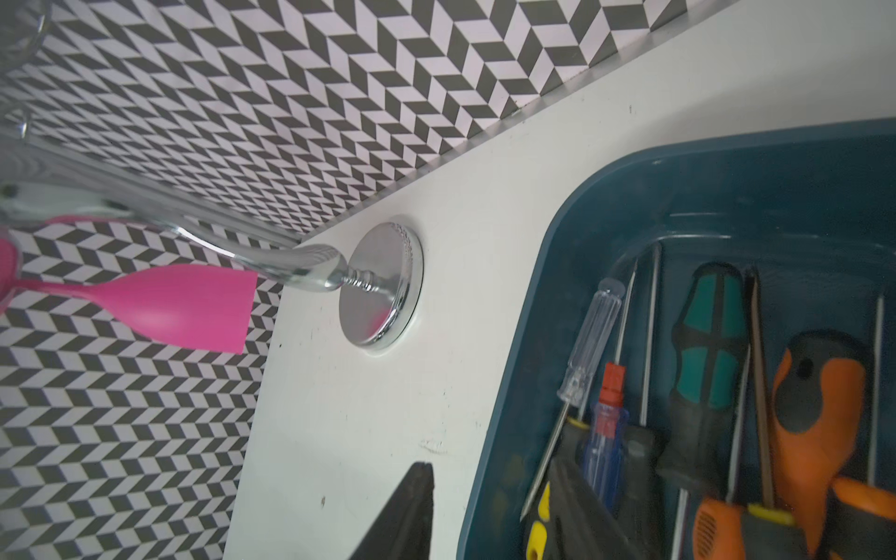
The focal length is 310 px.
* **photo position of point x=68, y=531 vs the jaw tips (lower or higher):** Lower.
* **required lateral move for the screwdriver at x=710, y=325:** Right.
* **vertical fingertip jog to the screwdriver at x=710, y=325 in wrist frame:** 1 centimetre up.
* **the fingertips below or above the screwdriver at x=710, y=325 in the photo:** Below.
